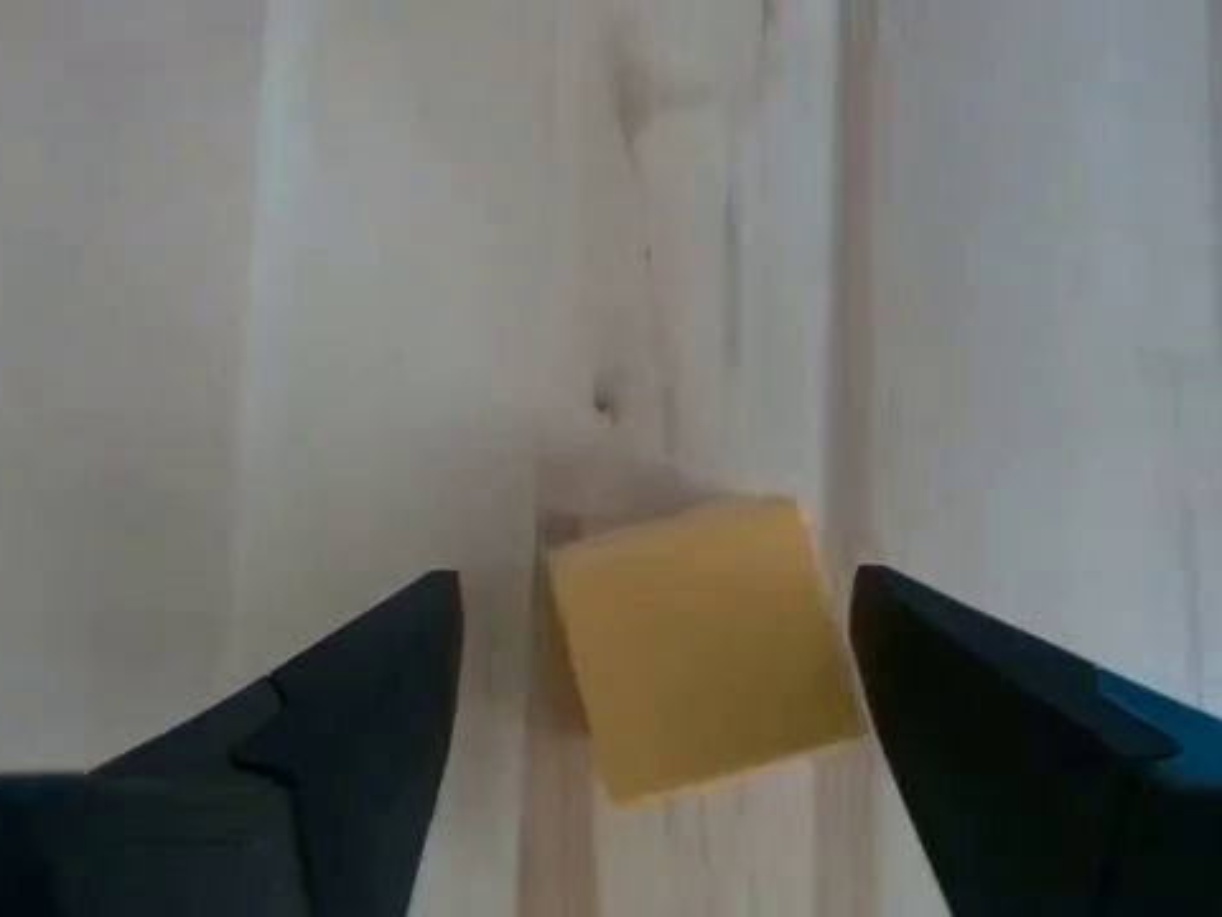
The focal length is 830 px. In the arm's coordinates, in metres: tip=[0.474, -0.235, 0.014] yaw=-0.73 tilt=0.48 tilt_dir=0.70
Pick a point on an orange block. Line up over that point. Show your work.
Orange block: at (706, 645)
Going straight down, the gripper lands at: (666, 602)
Gap right in the picture ≈ 0.001 m
Gap up in the picture ≈ -0.004 m
Picture right, in the arm's axes = (cos(yaw), sin(yaw)) = (cos(-0.73), sin(-0.73)) = (0.745, -0.667)
Picture up, in the arm's axes = (-sin(yaw), cos(yaw)) = (0.667, 0.745)
Move = gap right * picture right + gap up * picture up = 0.001 * (0.745, -0.667) + (-0.004) * (0.667, 0.745) = (-0.002, -0.004) m
Target = tip + move = (0.474, -0.235) + (-0.002, -0.004) = (0.472, -0.239) m
Distance to move = sqrt((-0.002)^2 + (-0.004)^2) = 0.004 m
Lined up to begin with (within 0.02 m)? 0.004 < 0.02, so yes
